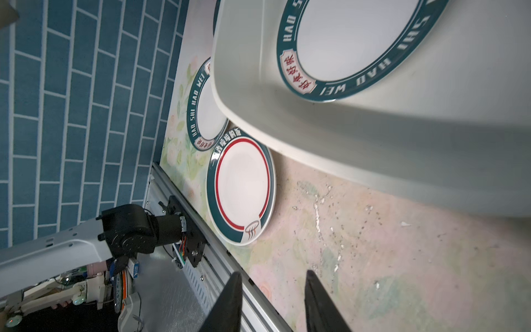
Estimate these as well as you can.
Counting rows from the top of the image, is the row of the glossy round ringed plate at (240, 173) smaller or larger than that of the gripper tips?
The row number is smaller for the glossy round ringed plate at (240, 173).

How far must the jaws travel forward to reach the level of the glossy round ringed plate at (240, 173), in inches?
9.0 inches more.

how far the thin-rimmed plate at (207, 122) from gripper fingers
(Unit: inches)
That's about 14.5 inches.

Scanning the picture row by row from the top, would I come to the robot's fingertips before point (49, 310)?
Yes.

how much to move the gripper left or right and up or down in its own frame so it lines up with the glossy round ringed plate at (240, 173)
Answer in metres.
The gripper should go 0.047 metres to the left and 0.060 metres down.

